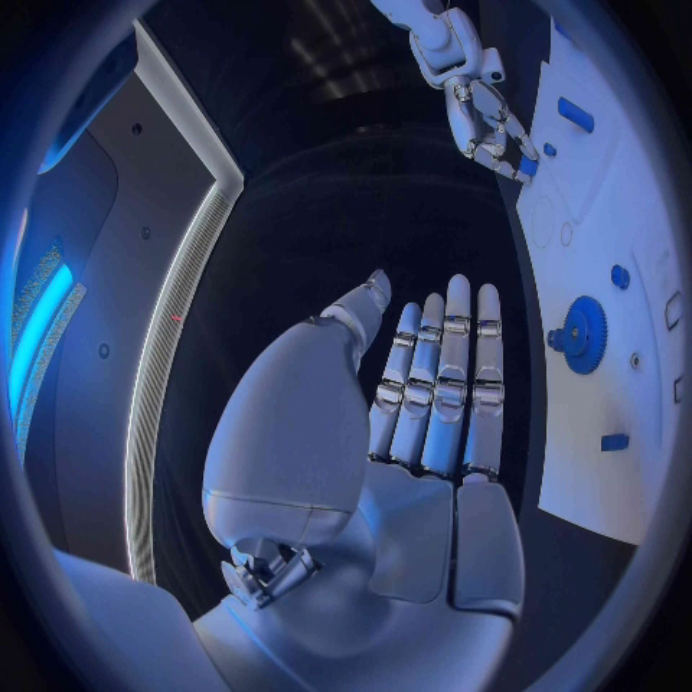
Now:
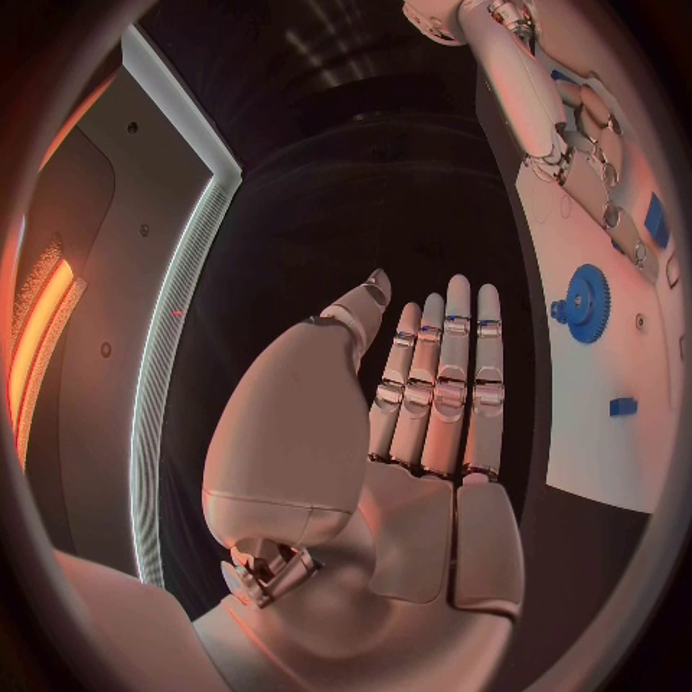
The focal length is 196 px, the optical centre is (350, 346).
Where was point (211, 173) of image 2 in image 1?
[213, 179]
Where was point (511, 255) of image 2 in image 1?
[509, 272]
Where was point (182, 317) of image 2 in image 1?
[181, 322]
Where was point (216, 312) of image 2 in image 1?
[216, 318]
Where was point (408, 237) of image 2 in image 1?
[408, 252]
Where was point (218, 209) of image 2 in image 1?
[219, 216]
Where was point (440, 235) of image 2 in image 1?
[439, 251]
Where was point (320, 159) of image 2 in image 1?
[322, 170]
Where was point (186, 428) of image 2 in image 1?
[183, 433]
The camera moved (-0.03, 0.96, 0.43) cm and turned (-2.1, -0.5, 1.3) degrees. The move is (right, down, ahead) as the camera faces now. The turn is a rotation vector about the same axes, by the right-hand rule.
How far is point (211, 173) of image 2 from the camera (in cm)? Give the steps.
Same point in image 1: (213, 179)
Lens distortion: too large to triangulate
Depth by eye ≈ 109.9 cm
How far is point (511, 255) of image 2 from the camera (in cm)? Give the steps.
Same point in image 1: (509, 272)
Lens distortion: too large to triangulate
Depth by eye ≈ 41.1 cm
